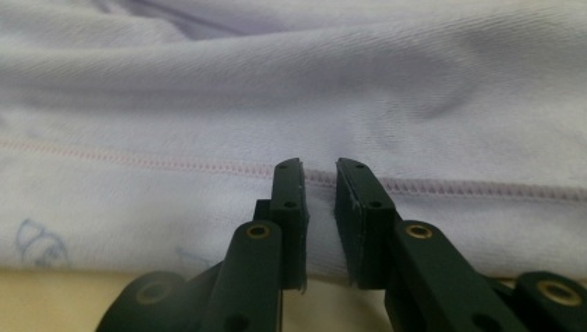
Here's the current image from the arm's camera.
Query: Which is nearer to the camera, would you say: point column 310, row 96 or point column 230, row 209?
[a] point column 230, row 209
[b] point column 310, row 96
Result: [a] point column 230, row 209
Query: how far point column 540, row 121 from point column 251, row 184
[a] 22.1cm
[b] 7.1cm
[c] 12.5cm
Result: [c] 12.5cm
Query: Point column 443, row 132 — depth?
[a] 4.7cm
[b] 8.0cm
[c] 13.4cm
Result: [c] 13.4cm
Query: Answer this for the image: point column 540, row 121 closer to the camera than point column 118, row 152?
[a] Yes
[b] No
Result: [a] Yes
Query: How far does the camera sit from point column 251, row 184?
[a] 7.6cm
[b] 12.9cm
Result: [b] 12.9cm
